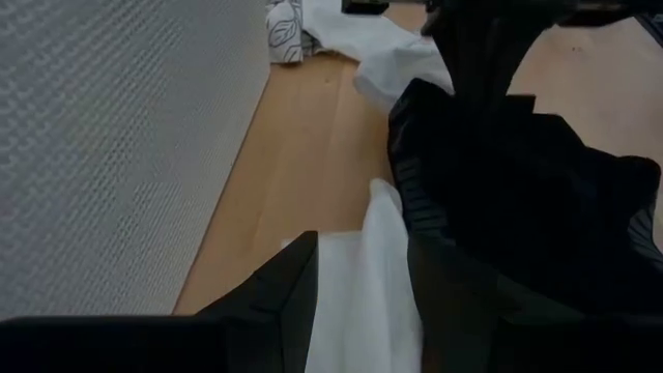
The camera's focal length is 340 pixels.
Q: How far away does the spot at pixel 335,256 sit from the point where this was shot? Use a full sentence.
A: The photo places the spot at pixel 335,256 at a depth of 22.1 centimetres.
Q: Say which is nearer to the lens: the spot at pixel 77,304 or the spot at pixel 498,49. Use a full sentence.
A: Comparing the spot at pixel 77,304 with the spot at pixel 498,49, the nearer to the camera is the spot at pixel 77,304.
Q: I'd like the distance from the camera to the spot at pixel 458,57. Use a full sentence.
A: The spot at pixel 458,57 has a depth from the camera of 20.6 centimetres.
Q: For this photo, is the spot at pixel 574,92 or the spot at pixel 168,308 closer to the camera? Use a full sentence.
A: In the depth comparison of the spot at pixel 574,92 and the spot at pixel 168,308, the closer one is the spot at pixel 168,308.
Q: If I'm looking through this camera, how far away is the spot at pixel 191,84? Use a full sentence.
A: The spot at pixel 191,84 appears at a camera distance of 19.8 centimetres.
Q: What distance separates the spot at pixel 335,256 from the spot at pixel 574,92? Use a full sentence.
A: Measured in 3D, the distance from the spot at pixel 335,256 to the spot at pixel 574,92 is 31.2 centimetres.
